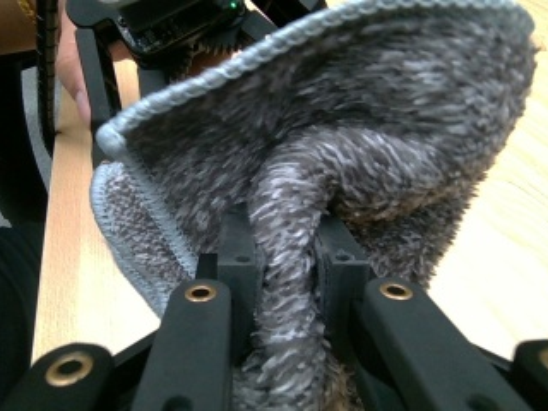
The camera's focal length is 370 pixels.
**The spot at pixel (71, 238) or the spot at pixel (514, 40): which one is farther away from the camera?
(A) the spot at pixel (514, 40)
(B) the spot at pixel (71, 238)**
(B) the spot at pixel (71, 238)

**Say the depth of the cloth at pixel (327, 146).
(A) 2.9 centimeters
(B) 15.9 centimeters
(C) 9.0 centimeters
(D) 5.1 centimeters**
(C) 9.0 centimeters

**Which is closer to where the photo was taken from, the spot at pixel (100, 264) or the spot at pixel (321, 185)?
(A) the spot at pixel (321, 185)
(B) the spot at pixel (100, 264)**
(A) the spot at pixel (321, 185)

**At what distance from the camera does the spot at pixel (199, 139) appear?
(A) 17.6 centimeters
(B) 37.9 centimeters
(C) 8.1 centimeters**
(C) 8.1 centimeters

**Is the spot at pixel (293, 107) more than 6.3 centimeters from where the picture was taken?
(A) No
(B) Yes**
(B) Yes

**For this image, determine the depth of the spot at pixel (240, 129).
(A) 8.5 centimeters
(B) 13.9 centimeters**
(A) 8.5 centimeters

**The spot at pixel (100, 264) is how far from the cloth at pixel (327, 146)?
(A) 9.2 centimeters
(B) 16.5 centimeters
(C) 5.1 centimeters
(D) 2.9 centimeters**
(B) 16.5 centimeters

